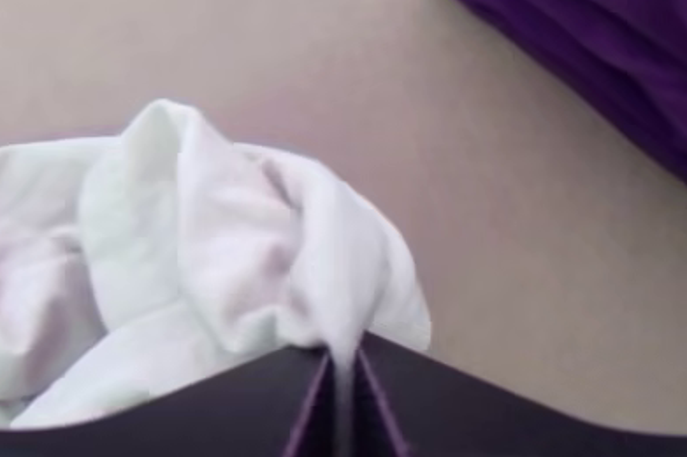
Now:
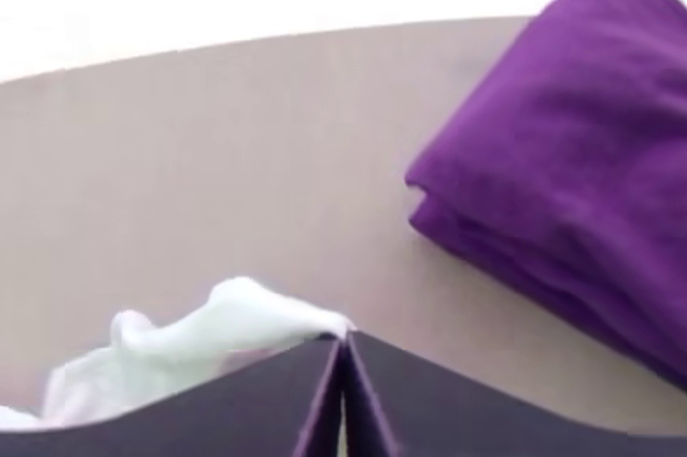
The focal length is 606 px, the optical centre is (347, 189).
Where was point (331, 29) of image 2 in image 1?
out of view
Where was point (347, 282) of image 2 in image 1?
[342, 40]
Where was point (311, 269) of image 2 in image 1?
[288, 15]
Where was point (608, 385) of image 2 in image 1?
[655, 210]
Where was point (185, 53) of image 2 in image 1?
out of view
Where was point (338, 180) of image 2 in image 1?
out of view
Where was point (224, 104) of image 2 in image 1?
out of view
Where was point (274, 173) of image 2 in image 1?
out of view
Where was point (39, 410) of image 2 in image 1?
out of view
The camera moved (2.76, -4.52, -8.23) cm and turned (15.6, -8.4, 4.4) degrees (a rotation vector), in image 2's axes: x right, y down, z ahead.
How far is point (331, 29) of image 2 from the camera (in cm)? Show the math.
Same point in image 1: out of view, so can't triangulate
Depth: about 39.4 cm
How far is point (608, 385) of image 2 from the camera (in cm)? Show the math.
Same point in image 1: (655, 210)
Lens distortion: too large to triangulate
Depth: about 28.1 cm
